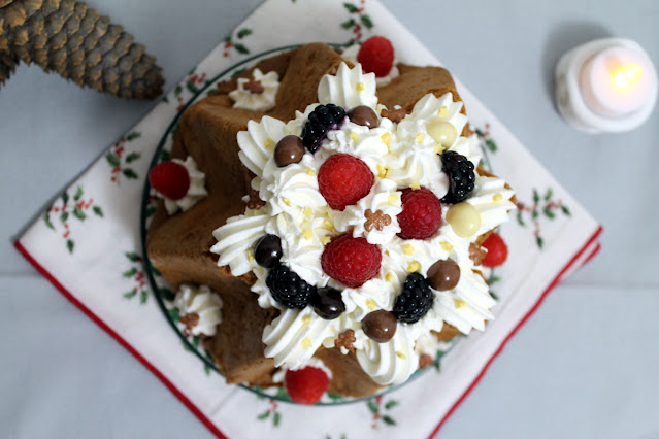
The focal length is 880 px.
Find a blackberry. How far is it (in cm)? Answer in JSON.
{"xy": [458, 176], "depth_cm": 37.5}
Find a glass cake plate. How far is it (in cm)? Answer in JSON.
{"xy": [162, 284], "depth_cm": 47.4}
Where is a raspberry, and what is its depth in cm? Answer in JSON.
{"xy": [351, 260], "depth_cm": 36.2}
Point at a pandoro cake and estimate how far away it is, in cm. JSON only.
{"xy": [326, 220], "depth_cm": 38.0}
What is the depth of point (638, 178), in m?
0.54
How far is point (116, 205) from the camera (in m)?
0.48
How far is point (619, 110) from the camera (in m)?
0.51
